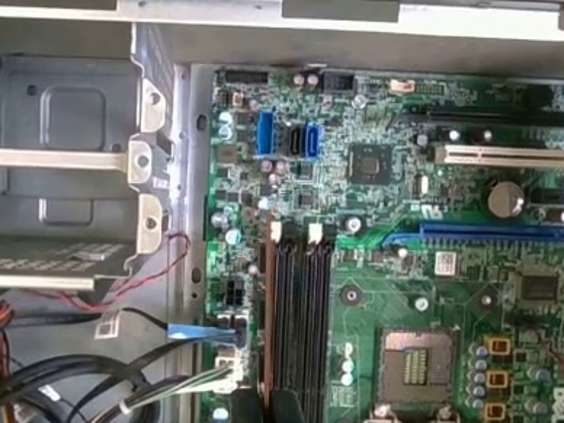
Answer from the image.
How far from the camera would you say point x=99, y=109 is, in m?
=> 0.313 m
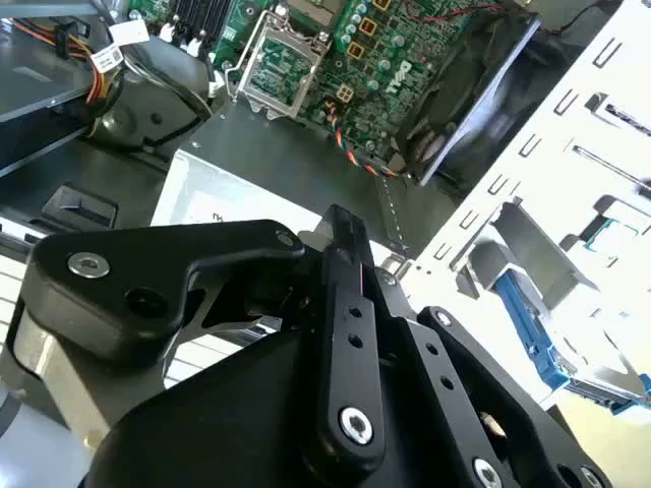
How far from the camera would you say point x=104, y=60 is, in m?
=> 0.285 m
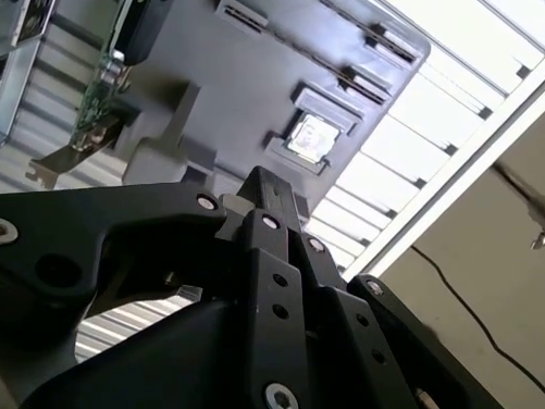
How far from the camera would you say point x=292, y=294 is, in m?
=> 0.090 m
